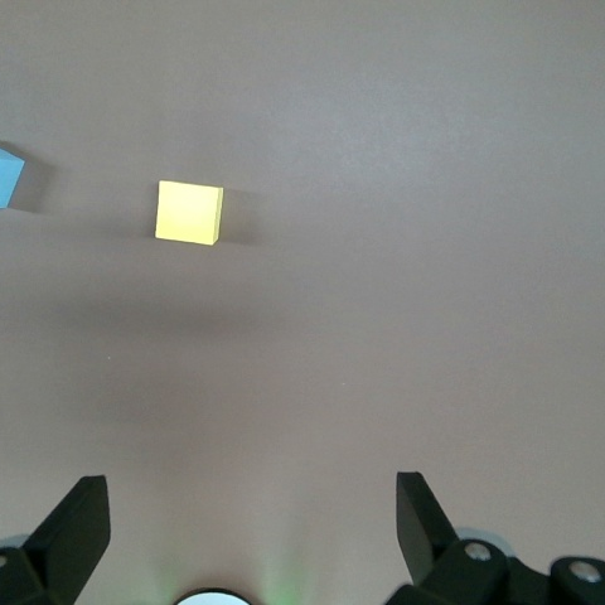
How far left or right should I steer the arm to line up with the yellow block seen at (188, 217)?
3.5 in to the left.
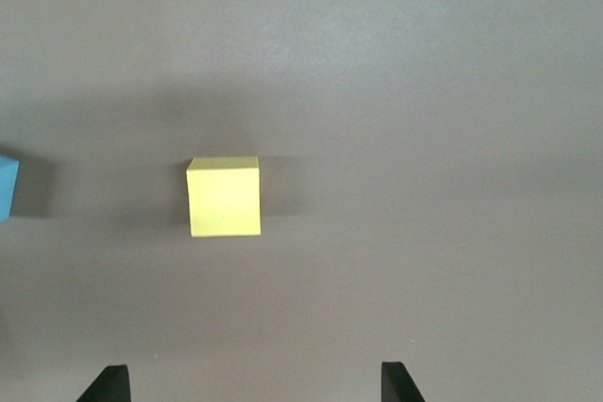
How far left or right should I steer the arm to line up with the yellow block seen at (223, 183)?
1.5 in to the left.
